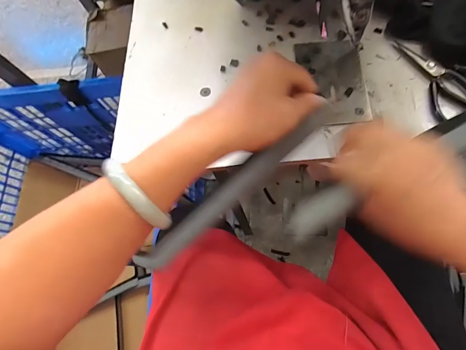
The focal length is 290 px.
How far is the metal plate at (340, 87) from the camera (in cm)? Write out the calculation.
Edge pixels: (323, 41), (340, 124)
Physical size ≈ 11.9 cm
Apparent size = sqrt((340 - 323)^2 + (124 - 41)^2) = 85 px
Distance = focal length * physical size / apparent size = 290 * 11.9 / 85 = 40.6 cm
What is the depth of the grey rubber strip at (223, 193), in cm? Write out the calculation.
Edge pixels: (142, 267), (329, 108)
Physical size ≈ 28.7 cm
Apparent size = sqrt((329 - 142)^2 + (267 - 108)^2) = 245 px
Distance = focal length * physical size / apparent size = 290 * 28.7 / 245 = 34.0 cm
